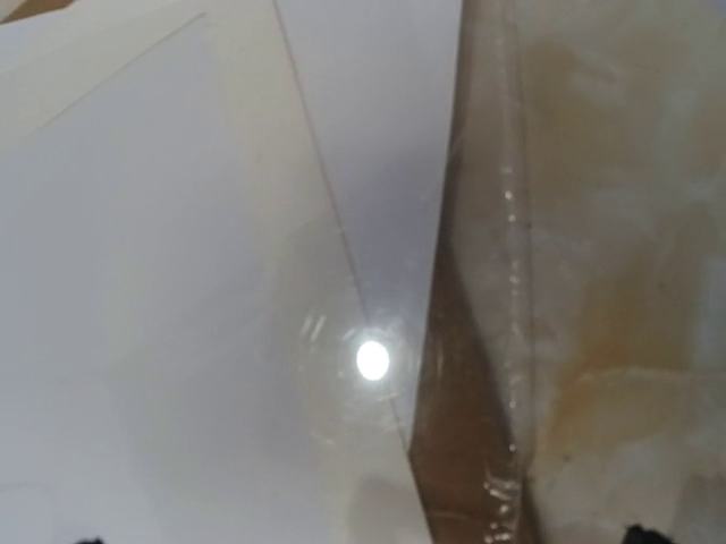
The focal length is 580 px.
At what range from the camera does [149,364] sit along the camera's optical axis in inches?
6.85

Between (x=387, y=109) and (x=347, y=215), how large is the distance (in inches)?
1.21

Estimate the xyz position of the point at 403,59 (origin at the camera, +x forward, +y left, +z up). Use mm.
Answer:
(153, -13, 58)

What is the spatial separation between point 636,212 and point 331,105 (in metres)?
0.086

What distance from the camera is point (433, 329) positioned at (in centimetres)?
14.1

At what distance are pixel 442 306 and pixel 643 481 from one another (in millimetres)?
62

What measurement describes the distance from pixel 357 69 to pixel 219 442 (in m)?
0.113

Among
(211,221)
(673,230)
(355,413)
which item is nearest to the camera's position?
(673,230)

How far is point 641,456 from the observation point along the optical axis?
0.390ft

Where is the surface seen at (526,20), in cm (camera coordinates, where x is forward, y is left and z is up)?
(14.1, -4.5, 6.6)

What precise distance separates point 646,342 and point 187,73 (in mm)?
159

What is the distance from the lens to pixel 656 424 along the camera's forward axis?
119mm

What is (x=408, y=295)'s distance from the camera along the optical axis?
14.4cm

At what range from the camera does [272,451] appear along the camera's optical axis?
0.503ft

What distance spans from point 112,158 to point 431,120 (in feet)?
0.374

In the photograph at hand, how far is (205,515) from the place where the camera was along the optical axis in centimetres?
16.0

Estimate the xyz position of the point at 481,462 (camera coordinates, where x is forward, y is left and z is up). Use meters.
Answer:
(0.132, -0.029, -0.045)

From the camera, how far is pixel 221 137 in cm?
17.3

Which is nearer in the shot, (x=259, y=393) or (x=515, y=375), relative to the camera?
(x=515, y=375)

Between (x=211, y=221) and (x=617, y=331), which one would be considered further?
(x=211, y=221)

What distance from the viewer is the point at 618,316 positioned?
0.125m

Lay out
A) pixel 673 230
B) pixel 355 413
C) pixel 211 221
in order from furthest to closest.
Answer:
pixel 211 221 > pixel 355 413 > pixel 673 230
